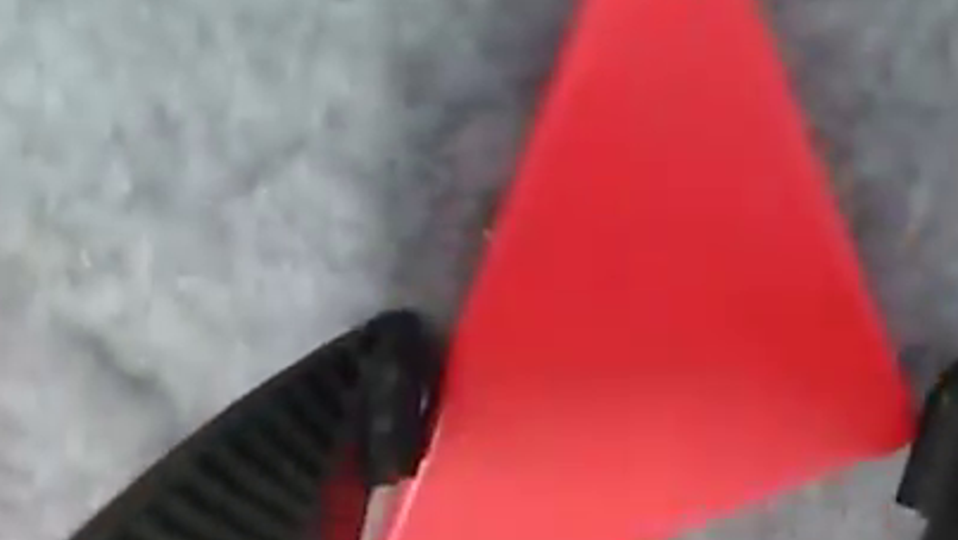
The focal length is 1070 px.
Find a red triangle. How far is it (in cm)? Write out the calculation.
Position in the image: (671, 353)
Edges: (499, 224), (900, 379)
Size in the image = √((900 - 499)² + (379 - 224)²) = 430 px
Real size ≈ 4.5 cm
Distance = focal length · real size / size in the image = 1070 · 4.5 / 430 = 11.2 cm
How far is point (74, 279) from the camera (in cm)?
11.4
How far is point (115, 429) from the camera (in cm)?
12.1
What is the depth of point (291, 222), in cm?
11.2
